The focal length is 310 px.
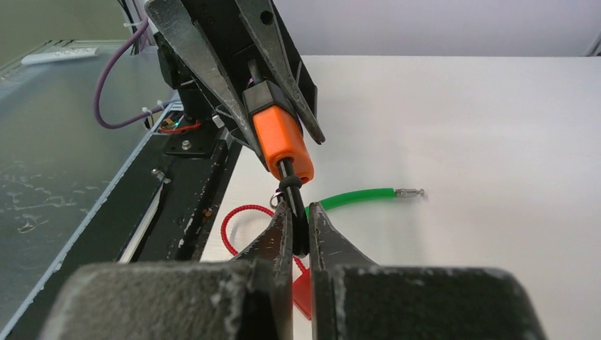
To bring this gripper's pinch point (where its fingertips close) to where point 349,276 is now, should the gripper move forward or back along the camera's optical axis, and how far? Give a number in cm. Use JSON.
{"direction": "back", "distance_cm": 11.2}

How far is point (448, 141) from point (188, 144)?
367mm

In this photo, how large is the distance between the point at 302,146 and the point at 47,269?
0.324m

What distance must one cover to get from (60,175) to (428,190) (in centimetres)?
48.0

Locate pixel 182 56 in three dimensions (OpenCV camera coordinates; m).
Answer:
(-0.072, -0.068, 0.181)

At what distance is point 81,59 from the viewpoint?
0.677 meters

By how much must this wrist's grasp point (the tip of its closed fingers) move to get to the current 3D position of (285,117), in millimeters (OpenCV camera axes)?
(-8, -44, 1)

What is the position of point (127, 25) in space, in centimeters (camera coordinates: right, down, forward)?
(-39.7, -32.9, 68.4)

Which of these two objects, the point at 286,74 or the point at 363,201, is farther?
the point at 363,201

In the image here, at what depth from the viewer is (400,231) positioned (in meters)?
0.328

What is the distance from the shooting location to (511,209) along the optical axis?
0.342 meters

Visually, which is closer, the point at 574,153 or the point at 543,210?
the point at 543,210

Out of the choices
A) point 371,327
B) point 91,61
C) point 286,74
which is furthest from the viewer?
point 91,61

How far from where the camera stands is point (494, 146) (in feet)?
1.374

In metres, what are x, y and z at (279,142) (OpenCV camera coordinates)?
(-0.011, -0.013, 0.140)

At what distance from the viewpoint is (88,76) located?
612mm

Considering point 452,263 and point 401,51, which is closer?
point 452,263

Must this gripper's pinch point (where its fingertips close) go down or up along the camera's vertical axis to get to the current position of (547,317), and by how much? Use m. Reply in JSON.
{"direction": "down", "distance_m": 0.108}

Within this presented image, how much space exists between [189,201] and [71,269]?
0.432ft

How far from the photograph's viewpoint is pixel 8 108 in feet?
1.764

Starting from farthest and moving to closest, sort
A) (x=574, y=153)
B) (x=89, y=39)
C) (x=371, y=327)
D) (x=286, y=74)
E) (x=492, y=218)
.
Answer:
1. (x=89, y=39)
2. (x=574, y=153)
3. (x=492, y=218)
4. (x=286, y=74)
5. (x=371, y=327)

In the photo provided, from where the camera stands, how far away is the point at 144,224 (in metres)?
0.344

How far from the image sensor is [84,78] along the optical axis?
61.0cm

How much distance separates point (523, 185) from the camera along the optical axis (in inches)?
14.43

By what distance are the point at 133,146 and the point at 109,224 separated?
0.478 feet

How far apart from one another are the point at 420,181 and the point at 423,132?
0.335 ft

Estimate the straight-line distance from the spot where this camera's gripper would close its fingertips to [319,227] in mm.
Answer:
44
